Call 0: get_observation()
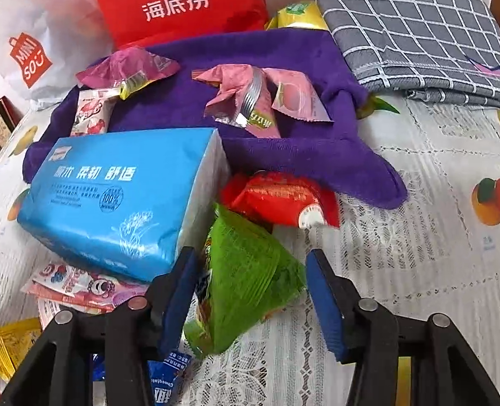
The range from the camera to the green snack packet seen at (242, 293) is 10 cm.
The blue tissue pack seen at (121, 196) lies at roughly 13 cm from the camera.
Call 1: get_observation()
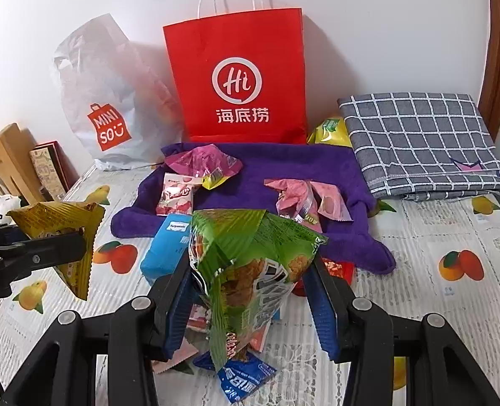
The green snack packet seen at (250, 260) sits 8 cm from the camera.
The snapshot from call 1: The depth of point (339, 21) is 38 cm.
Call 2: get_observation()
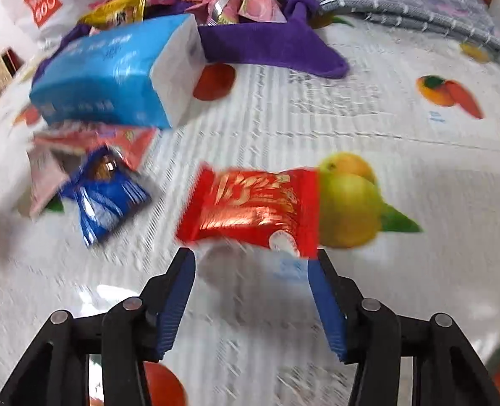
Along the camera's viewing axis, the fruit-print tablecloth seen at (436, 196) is 14 cm out.
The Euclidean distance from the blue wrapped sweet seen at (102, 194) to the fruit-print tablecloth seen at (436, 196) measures 21 cm.
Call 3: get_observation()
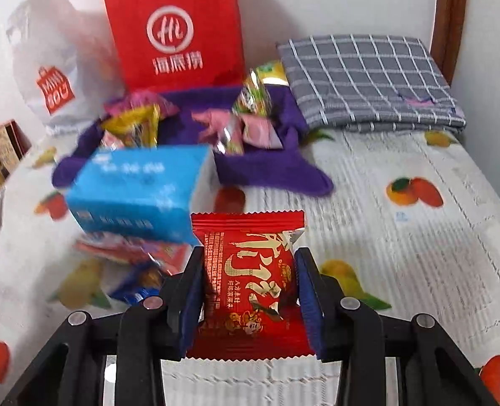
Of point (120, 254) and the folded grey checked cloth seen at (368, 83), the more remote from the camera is the folded grey checked cloth seen at (368, 83).
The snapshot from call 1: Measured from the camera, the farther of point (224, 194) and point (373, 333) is point (224, 194).
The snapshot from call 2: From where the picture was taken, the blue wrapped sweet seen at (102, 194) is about 14 cm away.
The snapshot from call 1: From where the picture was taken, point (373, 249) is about 28 cm away.
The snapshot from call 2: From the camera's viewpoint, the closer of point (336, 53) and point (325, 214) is point (325, 214).
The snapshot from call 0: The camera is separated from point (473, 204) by 15 cm.
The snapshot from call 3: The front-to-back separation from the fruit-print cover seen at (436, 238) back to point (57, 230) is 5 cm.
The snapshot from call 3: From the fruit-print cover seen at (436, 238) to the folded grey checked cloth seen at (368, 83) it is 30 cm.
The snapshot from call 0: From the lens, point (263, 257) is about 11 cm away.
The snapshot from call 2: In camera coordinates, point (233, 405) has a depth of 10 cm.
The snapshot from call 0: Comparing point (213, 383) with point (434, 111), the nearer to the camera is point (213, 383).
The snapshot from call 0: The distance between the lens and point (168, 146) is 14 cm.
